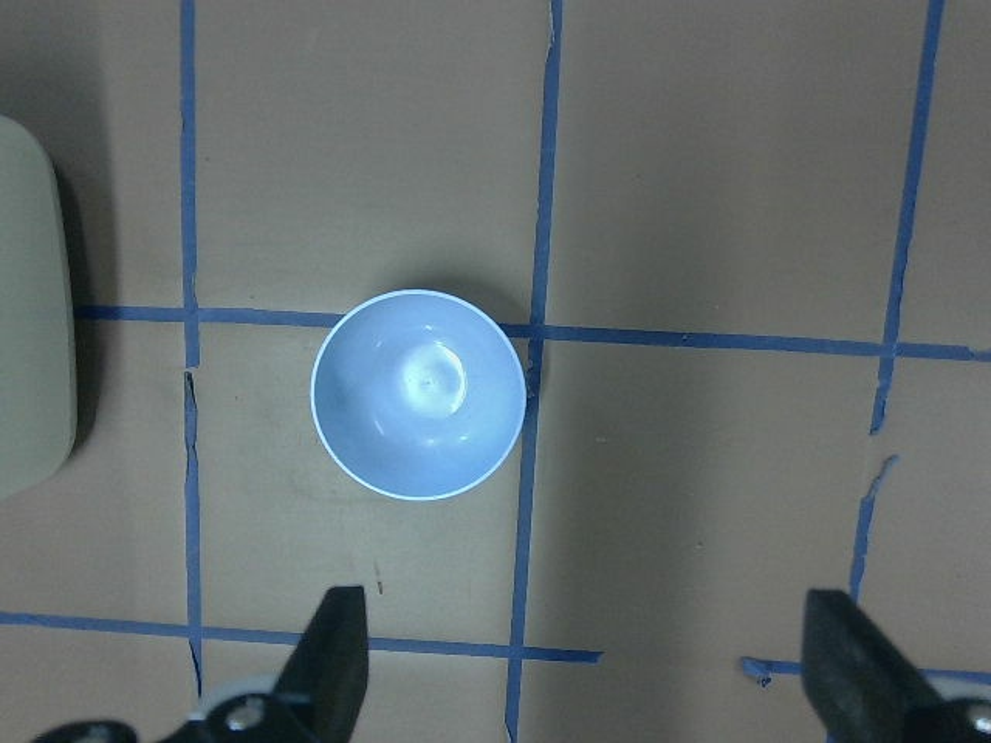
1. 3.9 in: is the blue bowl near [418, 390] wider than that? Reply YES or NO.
YES
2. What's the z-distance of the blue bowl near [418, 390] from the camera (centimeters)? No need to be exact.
50 cm
